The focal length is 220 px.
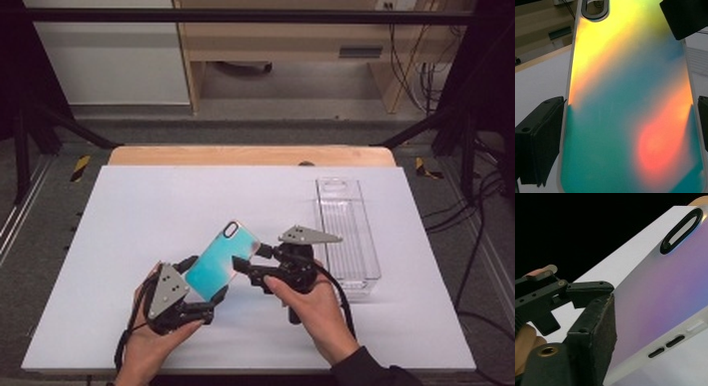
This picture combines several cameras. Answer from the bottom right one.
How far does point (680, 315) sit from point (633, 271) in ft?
0.263

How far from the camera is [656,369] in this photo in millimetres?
227

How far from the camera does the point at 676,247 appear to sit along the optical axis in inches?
4.73

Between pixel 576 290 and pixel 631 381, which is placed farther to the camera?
pixel 631 381

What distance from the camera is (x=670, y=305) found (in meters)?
0.099

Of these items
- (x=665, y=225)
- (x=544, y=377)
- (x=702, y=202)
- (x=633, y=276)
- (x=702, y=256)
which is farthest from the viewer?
(x=702, y=202)

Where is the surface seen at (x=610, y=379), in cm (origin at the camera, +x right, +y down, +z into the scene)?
(0.0, 4.9, 11.9)

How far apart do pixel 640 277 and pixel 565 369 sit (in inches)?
3.72

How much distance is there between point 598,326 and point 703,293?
4.3 centimetres

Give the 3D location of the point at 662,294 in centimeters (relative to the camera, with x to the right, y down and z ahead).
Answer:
(2.7, 0.2, 11.0)

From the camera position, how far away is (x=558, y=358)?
69 millimetres

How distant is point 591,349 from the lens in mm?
74

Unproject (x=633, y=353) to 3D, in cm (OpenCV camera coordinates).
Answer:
(1.1, 3.2, 10.8)

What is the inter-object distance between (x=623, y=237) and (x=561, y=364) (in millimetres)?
1159

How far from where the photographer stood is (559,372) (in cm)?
6.3

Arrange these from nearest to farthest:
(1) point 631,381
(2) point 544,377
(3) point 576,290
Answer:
(2) point 544,377 → (3) point 576,290 → (1) point 631,381

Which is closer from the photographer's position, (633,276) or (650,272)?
(650,272)

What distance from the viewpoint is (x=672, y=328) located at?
0.089m

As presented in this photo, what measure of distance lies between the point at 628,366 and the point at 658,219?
19.70 inches

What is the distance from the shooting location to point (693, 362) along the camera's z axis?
8.23 inches

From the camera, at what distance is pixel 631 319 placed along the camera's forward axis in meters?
0.130

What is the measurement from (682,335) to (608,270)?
1.241 feet
